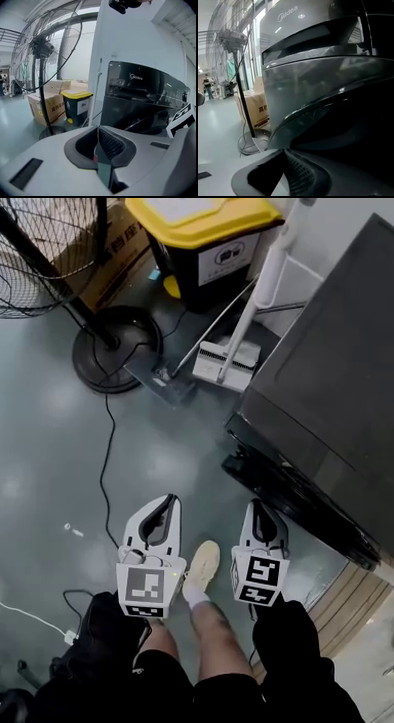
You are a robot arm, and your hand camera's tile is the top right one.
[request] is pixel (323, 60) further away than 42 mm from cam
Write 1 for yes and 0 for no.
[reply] 1
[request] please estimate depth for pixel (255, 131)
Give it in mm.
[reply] Roughly 952 mm.
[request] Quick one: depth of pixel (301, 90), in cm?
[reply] Maybe 12.0 cm.
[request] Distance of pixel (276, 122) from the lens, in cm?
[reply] It's roughly 20.3 cm from the lens.
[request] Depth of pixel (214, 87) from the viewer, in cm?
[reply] 290.5 cm or so.
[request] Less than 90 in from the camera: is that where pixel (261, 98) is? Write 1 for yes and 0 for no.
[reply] 1
